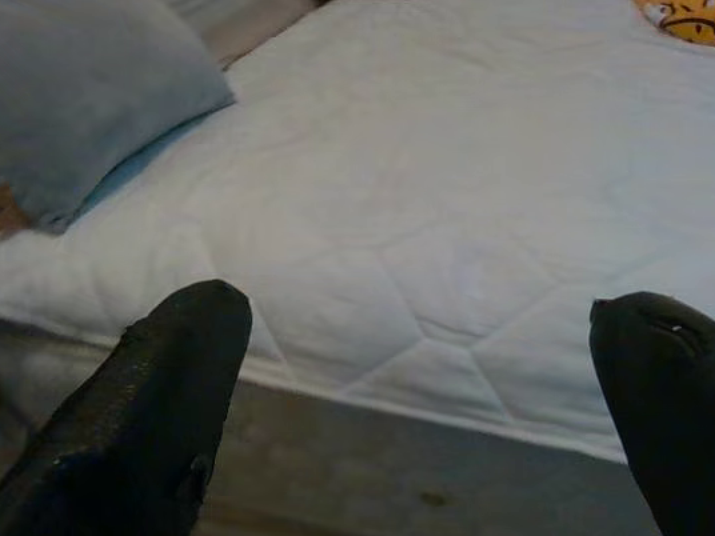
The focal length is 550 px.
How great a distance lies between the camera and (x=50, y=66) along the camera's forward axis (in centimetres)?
58.3

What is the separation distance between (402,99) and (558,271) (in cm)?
40.6

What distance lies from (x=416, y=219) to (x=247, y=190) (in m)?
0.20

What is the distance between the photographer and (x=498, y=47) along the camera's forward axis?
2.806 feet

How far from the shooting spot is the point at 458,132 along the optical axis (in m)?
0.62

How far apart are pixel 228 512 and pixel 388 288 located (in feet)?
1.20

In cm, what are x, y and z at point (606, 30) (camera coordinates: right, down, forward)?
(39.3, -37.6, 84.3)

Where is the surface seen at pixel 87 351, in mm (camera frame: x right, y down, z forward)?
(-262, 81, 533)

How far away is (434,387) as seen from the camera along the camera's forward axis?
0.41 m

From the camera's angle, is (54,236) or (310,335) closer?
(310,335)

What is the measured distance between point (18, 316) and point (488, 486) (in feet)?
1.54

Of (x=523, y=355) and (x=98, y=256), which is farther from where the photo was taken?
(x=98, y=256)

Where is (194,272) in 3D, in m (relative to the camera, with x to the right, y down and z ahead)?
(-0.150, 0.005, 0.504)

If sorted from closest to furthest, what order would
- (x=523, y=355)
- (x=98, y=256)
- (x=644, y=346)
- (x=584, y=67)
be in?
(x=644, y=346) → (x=523, y=355) → (x=98, y=256) → (x=584, y=67)

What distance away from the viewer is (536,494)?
1.402 ft

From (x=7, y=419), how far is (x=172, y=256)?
33.4 centimetres

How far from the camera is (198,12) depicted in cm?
98.1

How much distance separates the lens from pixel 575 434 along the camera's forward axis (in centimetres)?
37.4

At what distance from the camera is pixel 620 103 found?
0.62m

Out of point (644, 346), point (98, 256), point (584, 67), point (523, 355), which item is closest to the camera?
point (644, 346)

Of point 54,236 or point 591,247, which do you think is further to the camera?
point 54,236

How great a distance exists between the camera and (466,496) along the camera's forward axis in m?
0.47

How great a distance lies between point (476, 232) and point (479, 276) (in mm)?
51
